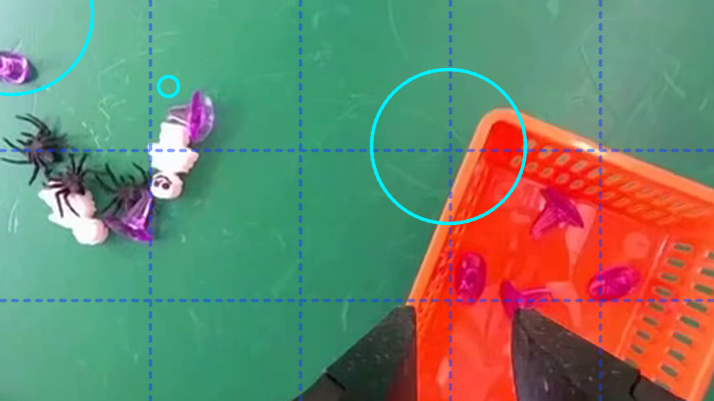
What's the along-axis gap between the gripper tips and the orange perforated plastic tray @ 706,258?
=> approx. 0.100 m
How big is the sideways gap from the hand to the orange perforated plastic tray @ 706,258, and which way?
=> 0.106 m right
